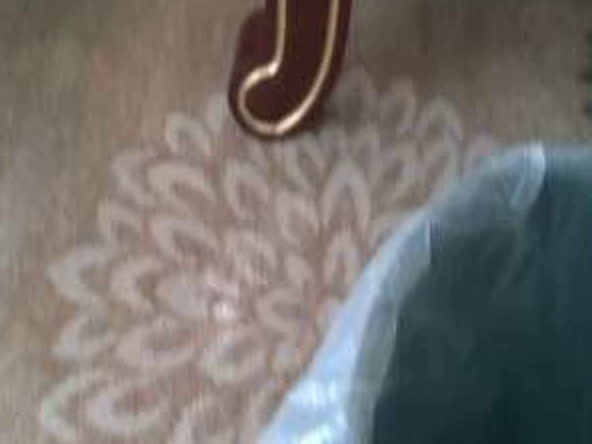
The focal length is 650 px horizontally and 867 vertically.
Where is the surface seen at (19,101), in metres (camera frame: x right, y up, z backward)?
(-0.273, 0.089, -0.633)

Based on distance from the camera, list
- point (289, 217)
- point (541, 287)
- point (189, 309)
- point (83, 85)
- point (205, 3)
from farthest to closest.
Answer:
1. point (205, 3)
2. point (83, 85)
3. point (289, 217)
4. point (189, 309)
5. point (541, 287)

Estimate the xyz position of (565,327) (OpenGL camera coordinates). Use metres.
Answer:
(0.109, -0.032, -0.271)

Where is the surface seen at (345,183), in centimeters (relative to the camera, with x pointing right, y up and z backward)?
(4.4, 2.6, -61.2)

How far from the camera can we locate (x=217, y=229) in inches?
22.70

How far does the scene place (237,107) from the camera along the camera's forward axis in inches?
24.70

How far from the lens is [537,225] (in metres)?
0.259

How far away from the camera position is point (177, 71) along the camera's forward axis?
2.195ft

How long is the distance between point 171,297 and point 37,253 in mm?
123

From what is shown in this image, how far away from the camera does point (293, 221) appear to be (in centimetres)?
58.6

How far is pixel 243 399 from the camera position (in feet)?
1.632

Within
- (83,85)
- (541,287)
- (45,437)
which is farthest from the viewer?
(83,85)

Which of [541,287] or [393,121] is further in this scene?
[393,121]

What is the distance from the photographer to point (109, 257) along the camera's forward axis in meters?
0.553

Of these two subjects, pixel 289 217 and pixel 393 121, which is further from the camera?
pixel 393 121

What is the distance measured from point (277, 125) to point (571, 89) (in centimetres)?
30.2

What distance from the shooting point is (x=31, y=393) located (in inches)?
18.99

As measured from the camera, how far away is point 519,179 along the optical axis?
0.828 ft

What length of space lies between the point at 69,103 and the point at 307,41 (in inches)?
9.53

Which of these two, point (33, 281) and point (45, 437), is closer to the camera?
point (45, 437)

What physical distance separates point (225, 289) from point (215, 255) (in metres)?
0.029

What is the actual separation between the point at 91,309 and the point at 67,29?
0.271m
